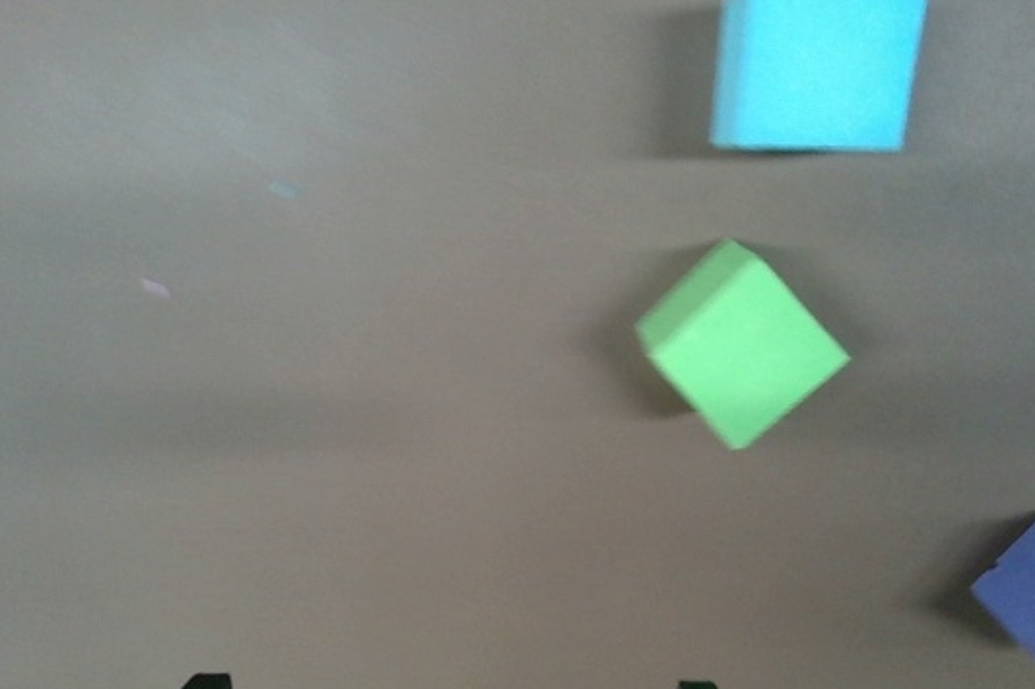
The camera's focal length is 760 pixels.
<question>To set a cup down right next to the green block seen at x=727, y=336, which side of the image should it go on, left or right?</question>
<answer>right</answer>
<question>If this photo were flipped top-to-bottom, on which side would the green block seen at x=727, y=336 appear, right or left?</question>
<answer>right</answer>
